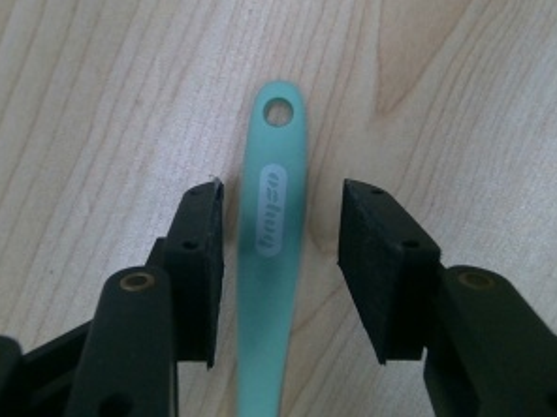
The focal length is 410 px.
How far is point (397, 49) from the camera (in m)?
0.111
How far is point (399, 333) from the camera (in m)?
0.074
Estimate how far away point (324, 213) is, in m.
0.116
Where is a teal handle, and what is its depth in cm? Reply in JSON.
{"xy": [270, 239], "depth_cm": 11.3}
